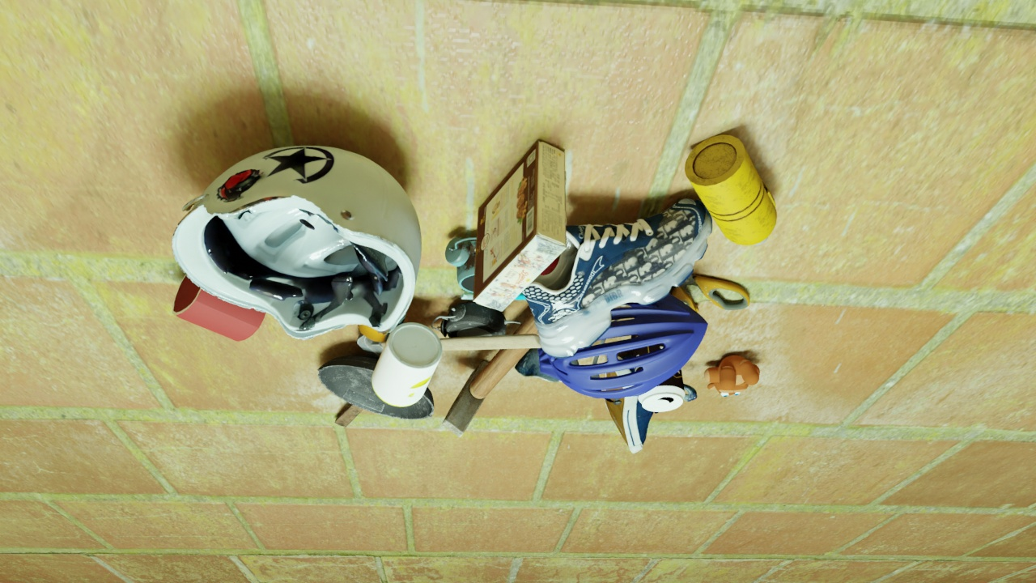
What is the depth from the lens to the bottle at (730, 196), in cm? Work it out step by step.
Opposite edges: (704, 139), (760, 242)
Actual size across the line of sight: about 13.9 cm
Apparent size = sqrt((760 - 704)^2 + (242 - 139)^2) = 117 px
Focal length: about 740 px
Depth = focal length * actual size / apparent size = 740 * 13.9 / 117 = 87.9 cm
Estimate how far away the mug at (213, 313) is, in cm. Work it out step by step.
Opposite edges: (176, 294), (256, 331)
Actual size across the line of sight: about 12.4 cm
Apparent size = sqrt((256 - 176)^2 + (331 - 294)^2) = 88 px
Depth = focal length * actual size / apparent size = 740 * 12.4 / 88 = 104.3 cm
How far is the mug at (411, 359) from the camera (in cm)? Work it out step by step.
Opposite edges: (423, 324), (389, 405)
Actual size across the line of sight: about 12.8 cm
Apparent size = sqrt((423 - 389)^2 + (405 - 324)^2) = 88 px
Depth = focal length * actual size / apparent size = 740 * 12.8 / 88 = 107.6 cm
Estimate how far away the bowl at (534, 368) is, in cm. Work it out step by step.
Opposite edges: (515, 366), (559, 381)
Actual size across the line of sight: about 7.4 cm
Apparent size = sqrt((559 - 515)^2 + (381 - 366)^2) = 46 px
Depth = focal length * actual size / apparent size = 740 * 7.4 / 46 = 119.0 cm
